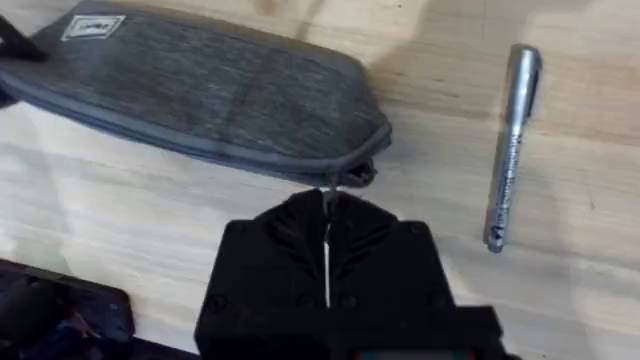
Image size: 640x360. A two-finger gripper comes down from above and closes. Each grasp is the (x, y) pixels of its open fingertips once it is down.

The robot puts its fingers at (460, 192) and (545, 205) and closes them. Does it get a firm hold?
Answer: Yes

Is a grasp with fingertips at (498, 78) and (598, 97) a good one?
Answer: No

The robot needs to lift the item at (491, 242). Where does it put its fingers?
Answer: [[464, 153], [558, 156]]

